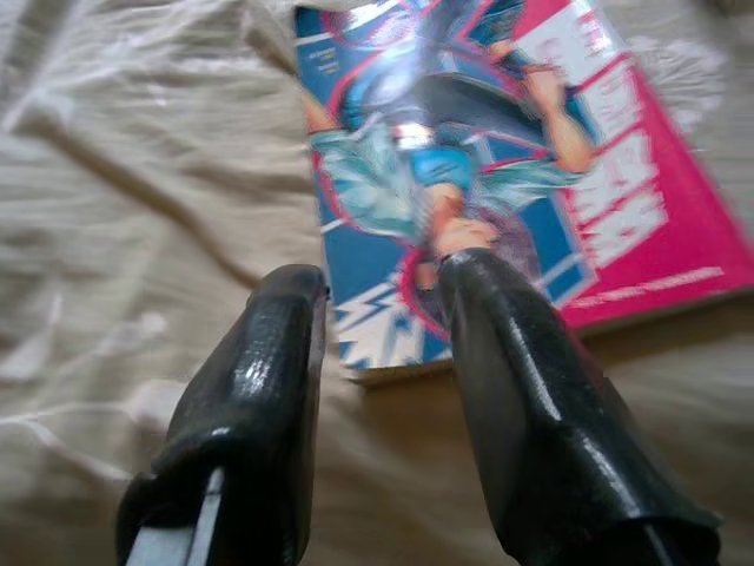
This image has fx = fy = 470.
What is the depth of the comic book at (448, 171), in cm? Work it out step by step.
Physical size ≈ 14.8 cm
Edge pixels: (317, 192), (678, 135)
Size in pixels = √((678 − 317)² + (192 − 135)²) = 365 px
Depth = focal length × physical size ÷ size in pixels = 470 × 14.8 ÷ 365 = 19.1 cm
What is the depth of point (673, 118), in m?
0.192
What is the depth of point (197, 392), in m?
0.062
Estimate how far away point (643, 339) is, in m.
0.166
